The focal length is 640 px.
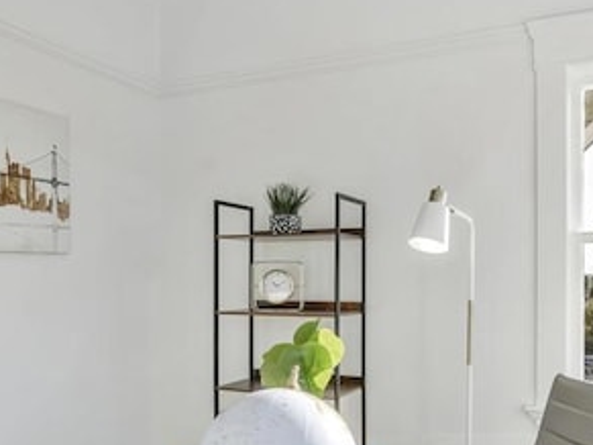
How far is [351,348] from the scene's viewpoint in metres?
2.99

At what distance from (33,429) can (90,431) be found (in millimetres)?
340

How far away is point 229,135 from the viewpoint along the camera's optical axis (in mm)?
3437

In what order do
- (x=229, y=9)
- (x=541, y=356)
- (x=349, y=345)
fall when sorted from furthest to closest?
(x=229, y=9) > (x=349, y=345) > (x=541, y=356)

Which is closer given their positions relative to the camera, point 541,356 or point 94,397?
point 541,356

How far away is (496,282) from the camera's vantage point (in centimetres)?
266

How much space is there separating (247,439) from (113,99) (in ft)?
9.74

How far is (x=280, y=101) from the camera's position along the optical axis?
328 centimetres

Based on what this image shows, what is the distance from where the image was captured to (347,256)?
3.05 meters

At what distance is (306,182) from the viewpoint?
125 inches

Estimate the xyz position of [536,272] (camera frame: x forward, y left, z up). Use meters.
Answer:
(2.57, -1.01, -0.21)

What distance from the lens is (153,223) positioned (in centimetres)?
359

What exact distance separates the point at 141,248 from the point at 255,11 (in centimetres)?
137

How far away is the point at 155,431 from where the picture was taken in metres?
3.53

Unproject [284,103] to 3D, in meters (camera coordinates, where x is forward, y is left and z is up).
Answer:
(3.27, 0.05, 0.59)

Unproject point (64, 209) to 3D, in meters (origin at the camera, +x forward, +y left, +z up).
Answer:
(3.08, 1.06, 0.05)

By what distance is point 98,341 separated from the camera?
3232mm

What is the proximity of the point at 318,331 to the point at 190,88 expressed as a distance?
7.76ft

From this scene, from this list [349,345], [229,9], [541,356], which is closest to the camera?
[541,356]

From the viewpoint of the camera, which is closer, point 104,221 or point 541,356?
point 541,356

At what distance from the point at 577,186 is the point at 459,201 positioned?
1.63ft

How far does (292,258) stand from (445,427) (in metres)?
1.10
